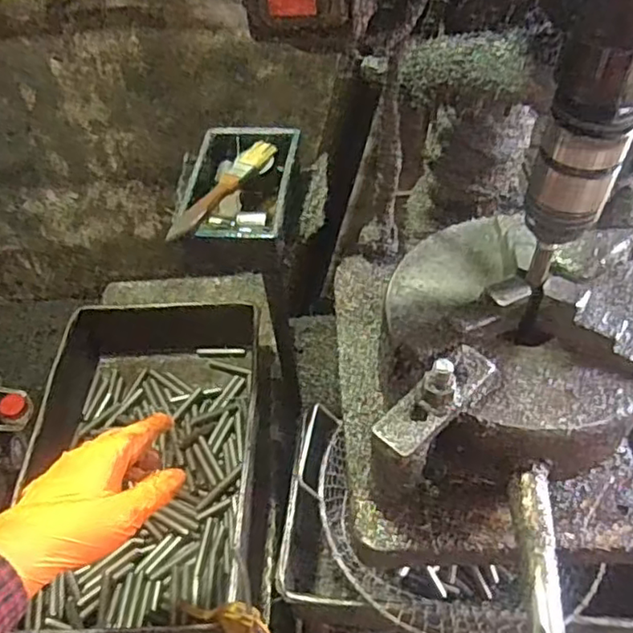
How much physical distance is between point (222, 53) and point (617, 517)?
1.127 m

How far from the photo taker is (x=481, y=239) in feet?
1.671

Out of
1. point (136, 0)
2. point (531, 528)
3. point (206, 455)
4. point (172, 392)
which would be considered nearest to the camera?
point (531, 528)

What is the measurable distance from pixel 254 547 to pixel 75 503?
373 millimetres

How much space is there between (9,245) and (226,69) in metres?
0.864

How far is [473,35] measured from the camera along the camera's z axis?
1.582 ft

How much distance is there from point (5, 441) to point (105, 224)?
64.2 centimetres

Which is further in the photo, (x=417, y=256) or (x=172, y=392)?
(x=172, y=392)

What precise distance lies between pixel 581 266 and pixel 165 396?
65.4 cm

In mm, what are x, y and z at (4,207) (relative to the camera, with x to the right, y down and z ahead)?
(-814, -283, 1615)

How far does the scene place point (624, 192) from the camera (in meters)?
0.480

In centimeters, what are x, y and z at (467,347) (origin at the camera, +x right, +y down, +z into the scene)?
(9.8, 2.1, 41.7)

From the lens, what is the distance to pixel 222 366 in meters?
0.991

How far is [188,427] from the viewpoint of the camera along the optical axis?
2.924ft

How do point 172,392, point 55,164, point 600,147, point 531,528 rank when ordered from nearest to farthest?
point 600,147, point 531,528, point 172,392, point 55,164

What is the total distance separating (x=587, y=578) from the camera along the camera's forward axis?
666 millimetres

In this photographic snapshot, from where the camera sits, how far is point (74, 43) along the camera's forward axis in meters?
1.242

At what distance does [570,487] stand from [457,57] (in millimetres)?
322

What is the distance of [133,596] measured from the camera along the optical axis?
0.729 metres

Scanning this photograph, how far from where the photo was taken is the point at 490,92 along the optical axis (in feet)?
1.551

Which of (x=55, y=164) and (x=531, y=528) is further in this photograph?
(x=55, y=164)

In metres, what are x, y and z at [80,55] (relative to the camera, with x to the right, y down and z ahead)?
(-0.474, -0.524, 1.261)

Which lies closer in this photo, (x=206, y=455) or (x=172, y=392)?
(x=206, y=455)
